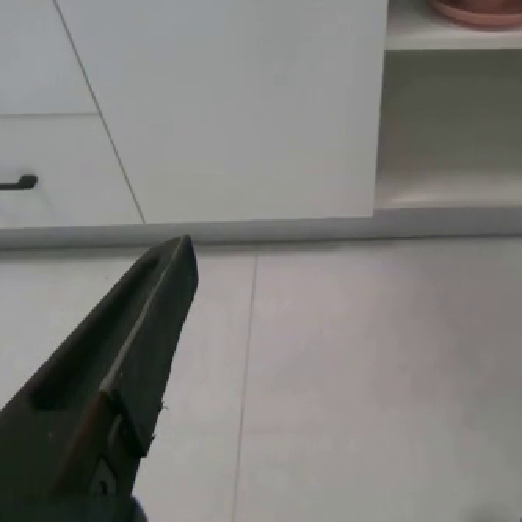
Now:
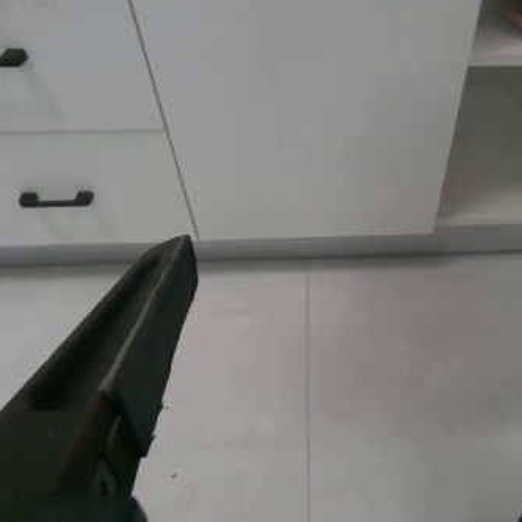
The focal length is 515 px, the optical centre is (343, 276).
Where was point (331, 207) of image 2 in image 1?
[269, 191]
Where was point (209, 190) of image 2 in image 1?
[148, 174]
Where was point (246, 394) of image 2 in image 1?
[186, 371]
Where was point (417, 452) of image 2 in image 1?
[348, 427]
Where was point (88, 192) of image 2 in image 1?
[32, 175]
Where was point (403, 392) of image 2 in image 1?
[339, 370]
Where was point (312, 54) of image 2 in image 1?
[232, 38]
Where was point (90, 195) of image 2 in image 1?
[33, 178]
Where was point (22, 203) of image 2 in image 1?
out of view
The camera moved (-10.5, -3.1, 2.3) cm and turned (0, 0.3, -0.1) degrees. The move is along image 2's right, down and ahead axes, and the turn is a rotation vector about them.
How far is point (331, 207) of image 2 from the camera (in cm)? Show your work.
In image 1: (269, 191)
Lens distortion: small
Without the rotation = (269, 191) rotated by (0, -0.3, 0.1) degrees = (266, 191)
Disparity in x = 266 - 331 = -65 px
Pixels from centre = 266 - 343 = -77 px
Depth = (focal length * move right - pixels from centre * move ahead) / disparity = (515 * (-10.5) - (-77) * 2.3) / (-65) = (-5407.5 - (-177.1)) / (-65) = -5230.4 / (-65) = 80.5 cm
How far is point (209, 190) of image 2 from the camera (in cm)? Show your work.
In image 1: (148, 174)
Lens distortion: small
Without the rotation = (148, 174) rotated by (0, -0.3, 0.1) degrees = (145, 173)
Disparity in x = 145 - 209 = -64 px
Pixels from centre = 145 - 343 = -198 px
Depth = (focal length * move right - pixels from centre * move ahead) / disparity = (515 * (-10.5) - (-198) * 2.3) / (-64) = (-5407.5 - (-455.4)) / (-64) = -4952.1 / (-64) = 77.4 cm
